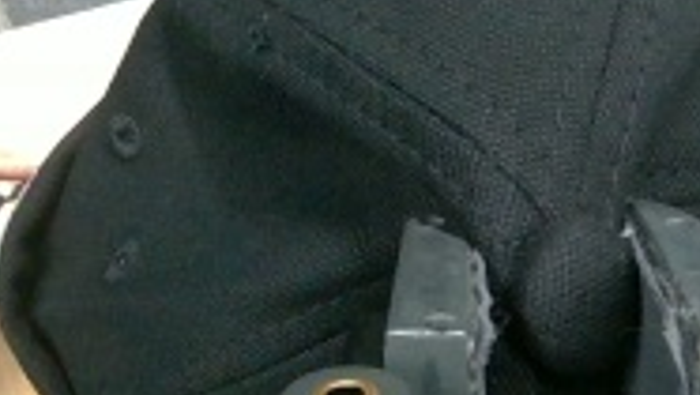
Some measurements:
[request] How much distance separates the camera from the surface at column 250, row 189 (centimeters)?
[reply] 12.5cm
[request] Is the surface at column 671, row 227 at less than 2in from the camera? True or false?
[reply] false
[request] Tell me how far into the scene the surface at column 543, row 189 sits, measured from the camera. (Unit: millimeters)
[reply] 95mm
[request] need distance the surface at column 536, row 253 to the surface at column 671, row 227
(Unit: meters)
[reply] 0.016m
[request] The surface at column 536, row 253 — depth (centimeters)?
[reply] 9.2cm
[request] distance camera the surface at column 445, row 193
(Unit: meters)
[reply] 0.098m
